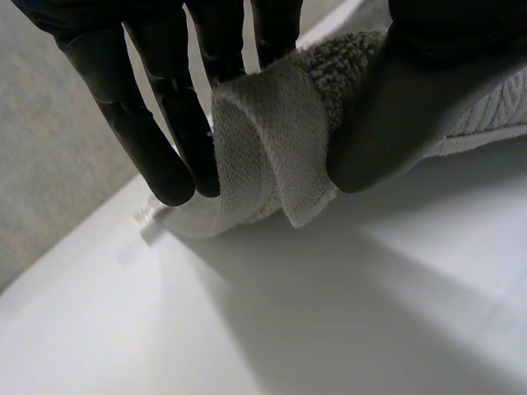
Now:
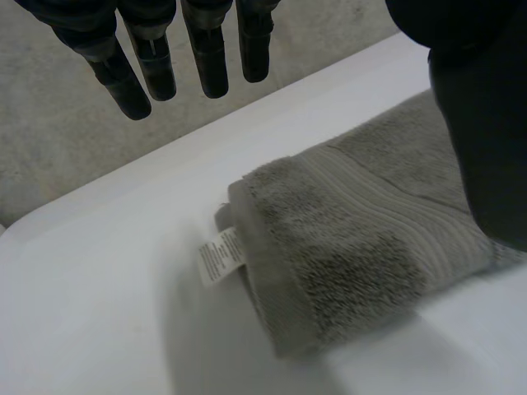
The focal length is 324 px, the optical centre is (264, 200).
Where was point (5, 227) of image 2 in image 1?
out of view
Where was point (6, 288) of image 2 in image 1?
out of view
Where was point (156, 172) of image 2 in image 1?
[130, 209]
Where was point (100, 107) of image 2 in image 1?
[57, 153]
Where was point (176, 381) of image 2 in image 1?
out of view
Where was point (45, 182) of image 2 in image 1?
[20, 246]
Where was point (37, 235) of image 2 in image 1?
[18, 310]
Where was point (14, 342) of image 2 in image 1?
out of view
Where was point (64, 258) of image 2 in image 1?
[43, 337]
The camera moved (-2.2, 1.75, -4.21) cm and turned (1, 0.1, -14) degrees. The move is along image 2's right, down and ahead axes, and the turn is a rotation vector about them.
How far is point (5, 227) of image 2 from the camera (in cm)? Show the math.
Match in image 1: out of view, so can't triangulate
Depth by eye ≈ 55.3 cm
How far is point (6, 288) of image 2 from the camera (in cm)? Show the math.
Match in image 1: out of view, so can't triangulate
Depth by eye ≈ 33.2 cm
